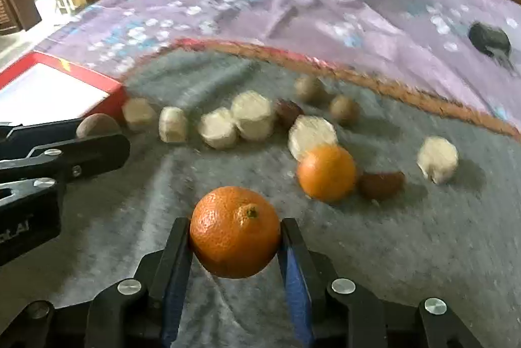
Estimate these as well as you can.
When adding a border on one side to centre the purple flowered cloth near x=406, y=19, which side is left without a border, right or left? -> Left.
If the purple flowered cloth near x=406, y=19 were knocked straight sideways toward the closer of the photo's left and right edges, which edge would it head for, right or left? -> Right.
